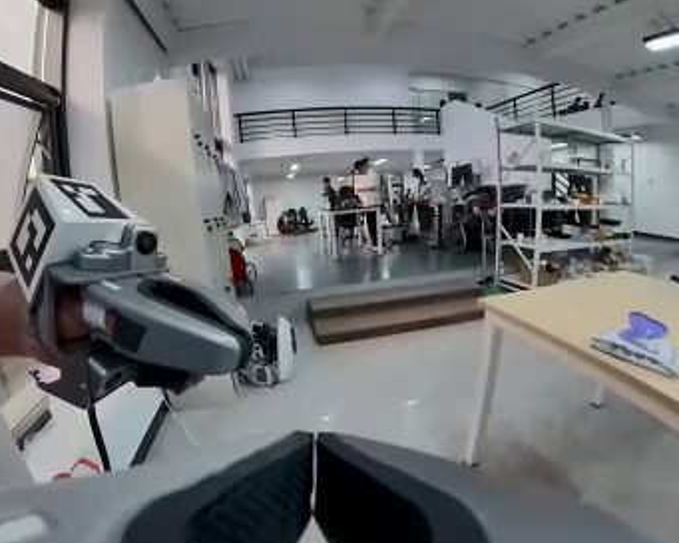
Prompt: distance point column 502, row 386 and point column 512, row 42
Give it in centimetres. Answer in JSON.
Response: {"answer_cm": 379}

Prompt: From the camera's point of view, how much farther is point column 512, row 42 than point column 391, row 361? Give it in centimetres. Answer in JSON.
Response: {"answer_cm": 66}

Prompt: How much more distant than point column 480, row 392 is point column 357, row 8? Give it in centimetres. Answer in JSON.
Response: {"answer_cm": 119}

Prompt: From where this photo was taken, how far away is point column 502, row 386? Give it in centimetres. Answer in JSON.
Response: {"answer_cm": 172}

